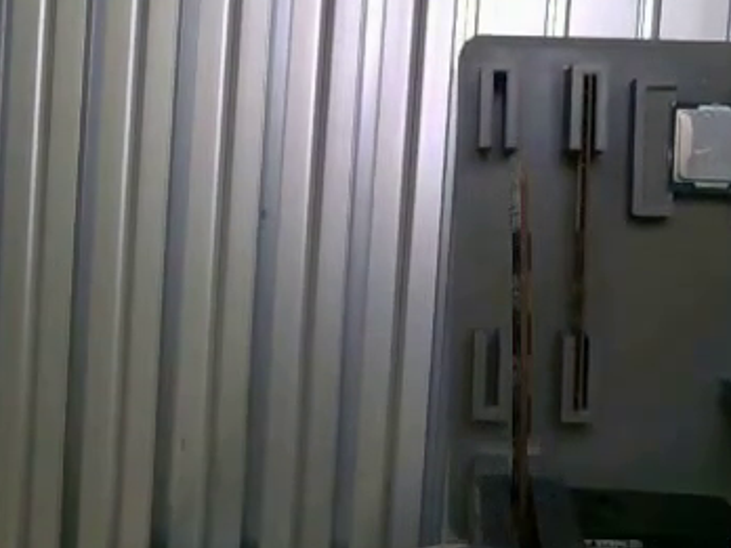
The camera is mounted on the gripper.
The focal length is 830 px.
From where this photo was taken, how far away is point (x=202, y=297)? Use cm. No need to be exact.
36
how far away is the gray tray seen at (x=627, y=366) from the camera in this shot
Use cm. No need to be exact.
34
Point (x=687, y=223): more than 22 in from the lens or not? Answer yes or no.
No.
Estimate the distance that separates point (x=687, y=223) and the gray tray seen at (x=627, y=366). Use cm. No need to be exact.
6
